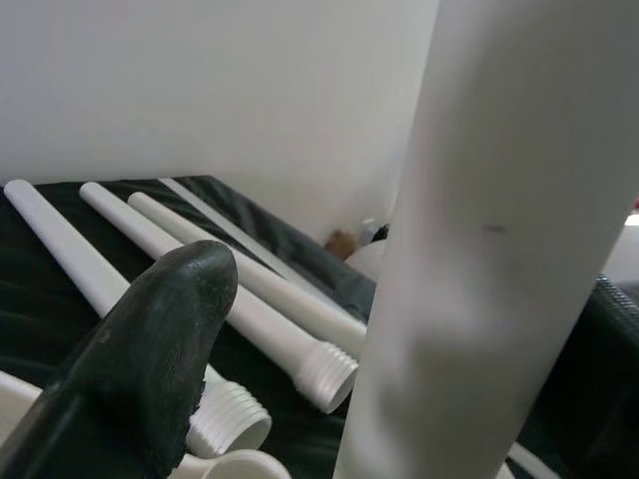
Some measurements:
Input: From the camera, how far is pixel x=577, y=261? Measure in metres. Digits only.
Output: 0.05
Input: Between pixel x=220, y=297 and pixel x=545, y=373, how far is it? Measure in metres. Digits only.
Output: 0.06
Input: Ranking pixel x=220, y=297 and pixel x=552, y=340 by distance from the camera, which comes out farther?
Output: pixel x=220, y=297
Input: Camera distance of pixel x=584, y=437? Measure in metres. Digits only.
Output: 0.06
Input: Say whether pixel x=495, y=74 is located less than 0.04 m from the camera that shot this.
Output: No.
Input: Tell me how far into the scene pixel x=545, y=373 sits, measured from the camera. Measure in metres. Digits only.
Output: 0.06
